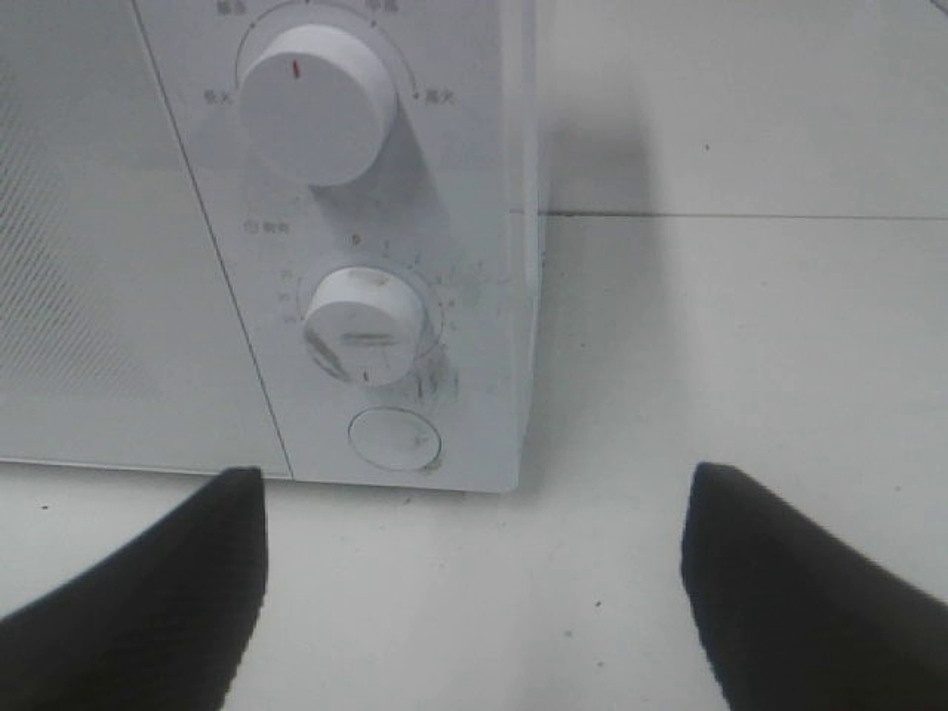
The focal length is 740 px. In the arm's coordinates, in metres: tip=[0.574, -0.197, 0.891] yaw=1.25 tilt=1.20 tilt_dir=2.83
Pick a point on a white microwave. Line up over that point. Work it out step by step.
White microwave: at (271, 248)
Spot straight below the gripper: below the picture
Gap right in the picture ≈ -0.063 m
Gap up in the picture ≈ 0.123 m
Picture right, in the arm's axes = (cos(yaw), sin(yaw)) = (cos(1.25), sin(1.25)) = (0.315, 0.949)
Picture up, in the arm's axes = (-sin(yaw), cos(yaw)) = (-0.949, 0.315)
Move = gap right × picture right + gap up × picture up = -0.063 × (0.315, 0.949) + 0.123 × (-0.949, 0.315) = (-0.137, -0.021) m
Target = tip + move = (0.574, -0.197) + (-0.137, -0.021) = (0.437, -0.218) m
Distance to move = √((-0.137)² + (-0.021)²) = 0.139 m
Lined up already (within 0.02 m)? 0.139 ≥ 0.02, so no
